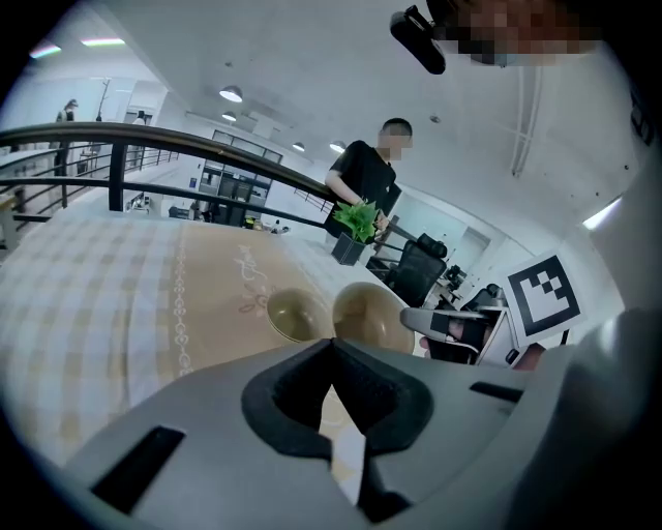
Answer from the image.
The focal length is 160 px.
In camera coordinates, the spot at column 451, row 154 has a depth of 2095mm.
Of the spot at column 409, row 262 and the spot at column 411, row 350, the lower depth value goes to the spot at column 411, row 350.
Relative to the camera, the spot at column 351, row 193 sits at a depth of 782mm.
